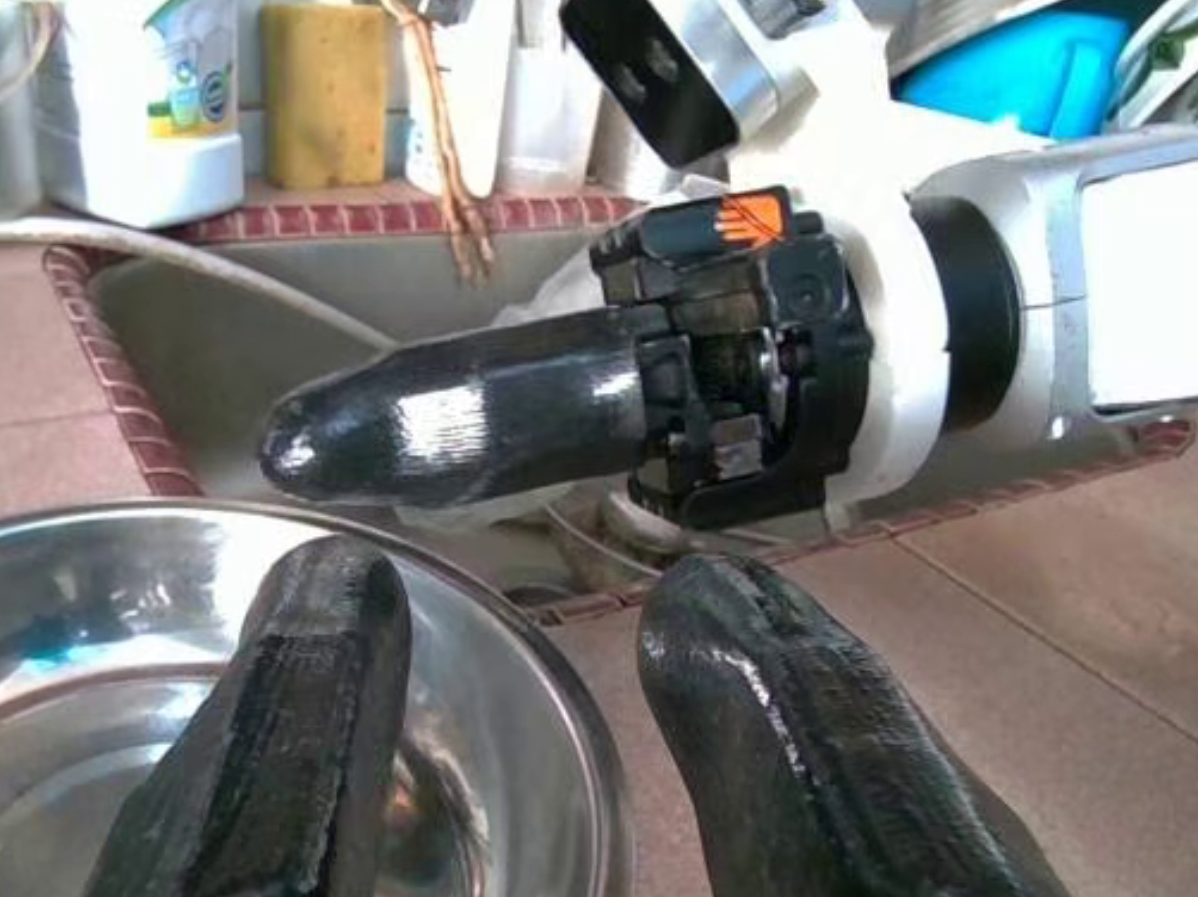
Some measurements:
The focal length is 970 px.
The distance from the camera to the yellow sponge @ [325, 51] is 49.6 cm.
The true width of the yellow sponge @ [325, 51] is 6.5 cm.
